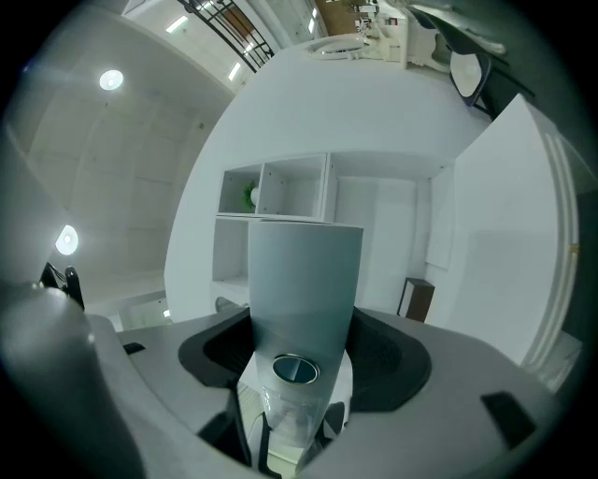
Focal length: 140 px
Q: For this image, determine the depth of the spot at pixel (405, 237).
A. 60.5 cm B. 36.7 cm
A: A.
Q: For this photo, is the spot at pixel (397, 278) or the box at (415, 297) closer to the camera?
A. the box at (415, 297) B. the spot at pixel (397, 278)
A: A.
Q: How far does the camera sit from the spot at pixel (202, 138)?
A. 232.8 cm B. 757.4 cm C. 511.1 cm D. 344.9 cm
A: D.
Q: Taking 50 cm as the threshold, is the spot at pixel (203, 295) beyond it from the camera?
A. Yes B. No
A: A.
Q: What is the depth value of the spot at pixel (232, 215)?
A. 71.5 cm B. 138.6 cm C. 19.0 cm D. 36.8 cm
A: A.
Q: Order the spot at pixel (187, 163) and the spot at pixel (337, 175) by distance to the camera: which is closest?
A. the spot at pixel (337, 175) B. the spot at pixel (187, 163)
A: A.
Q: How distant is the box at (415, 297) from the spot at pixel (203, 295)?
A. 171.3 cm B. 241.2 cm C. 121.6 cm D. 86.4 cm
A: A.
Q: What's the spatial distance between the spot at pixel (397, 278) and the spot at pixel (232, 215)?
A. 40.8 cm B. 61.3 cm C. 92.2 cm
A: C.
